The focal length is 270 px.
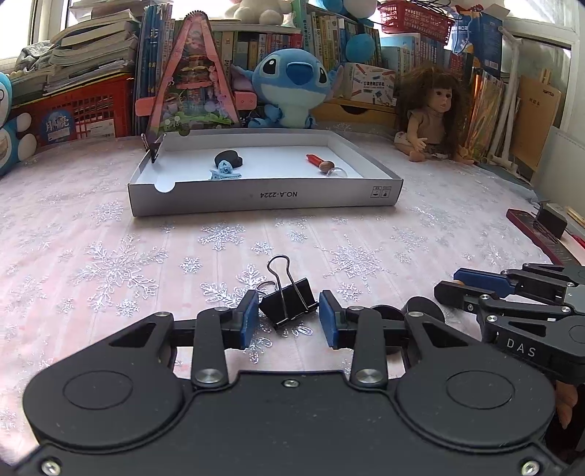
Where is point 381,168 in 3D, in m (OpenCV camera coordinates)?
(0.121, -0.084, 0.345)

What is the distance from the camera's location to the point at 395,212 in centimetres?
31.1

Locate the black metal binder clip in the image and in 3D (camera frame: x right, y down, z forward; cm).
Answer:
(289,306), at (-0.1, 4.5, 16.1)

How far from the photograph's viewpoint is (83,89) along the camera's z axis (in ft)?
1.238

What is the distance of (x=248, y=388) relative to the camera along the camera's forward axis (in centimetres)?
5.6

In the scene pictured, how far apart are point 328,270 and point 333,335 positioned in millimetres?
112

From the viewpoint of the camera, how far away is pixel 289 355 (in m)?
0.146

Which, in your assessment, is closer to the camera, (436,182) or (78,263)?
(78,263)

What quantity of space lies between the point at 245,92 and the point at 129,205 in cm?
32.5

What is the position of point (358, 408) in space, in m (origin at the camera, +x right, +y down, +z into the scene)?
(0.015, 0.038, 0.049)

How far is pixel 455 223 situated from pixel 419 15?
0.627 metres

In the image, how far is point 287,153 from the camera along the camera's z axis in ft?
1.431

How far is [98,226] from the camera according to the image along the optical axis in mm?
221

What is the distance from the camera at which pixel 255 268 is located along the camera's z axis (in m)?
0.205

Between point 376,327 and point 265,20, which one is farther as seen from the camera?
point 265,20

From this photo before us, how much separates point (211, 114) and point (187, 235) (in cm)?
30.0

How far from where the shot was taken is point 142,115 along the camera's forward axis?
42.3 cm

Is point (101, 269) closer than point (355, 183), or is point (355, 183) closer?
point (101, 269)
